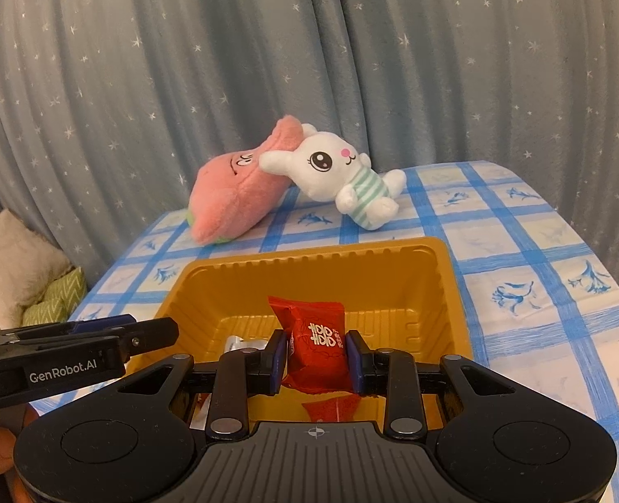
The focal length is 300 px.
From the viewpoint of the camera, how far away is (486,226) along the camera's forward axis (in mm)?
368

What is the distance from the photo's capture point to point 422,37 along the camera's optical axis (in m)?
0.465

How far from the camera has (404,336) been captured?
0.858 ft

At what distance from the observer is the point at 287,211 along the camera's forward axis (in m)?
0.541

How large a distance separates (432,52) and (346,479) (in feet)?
2.230

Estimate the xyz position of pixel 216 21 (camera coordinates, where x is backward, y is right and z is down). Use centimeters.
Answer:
(-51.3, -20.6, -50.9)

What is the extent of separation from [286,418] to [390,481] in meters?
0.211

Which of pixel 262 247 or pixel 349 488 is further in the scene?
pixel 262 247

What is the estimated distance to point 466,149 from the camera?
0.600m

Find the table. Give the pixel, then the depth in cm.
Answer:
(521, 243), 32.0 cm

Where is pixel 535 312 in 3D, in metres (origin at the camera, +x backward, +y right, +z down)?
(-0.237, 0.220, 0.057)

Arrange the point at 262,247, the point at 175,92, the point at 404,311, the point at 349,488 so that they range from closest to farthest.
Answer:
1. the point at 349,488
2. the point at 404,311
3. the point at 262,247
4. the point at 175,92

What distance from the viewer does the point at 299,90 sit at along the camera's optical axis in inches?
20.55

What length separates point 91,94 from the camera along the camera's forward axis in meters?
0.576

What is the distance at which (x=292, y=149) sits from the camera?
1.334 ft

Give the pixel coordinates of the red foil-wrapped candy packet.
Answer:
[317,343]

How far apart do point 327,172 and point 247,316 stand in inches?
7.81

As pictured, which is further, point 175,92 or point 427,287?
point 175,92

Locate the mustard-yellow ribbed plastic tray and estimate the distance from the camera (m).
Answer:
[447, 284], 0.214 m

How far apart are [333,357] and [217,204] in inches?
13.49
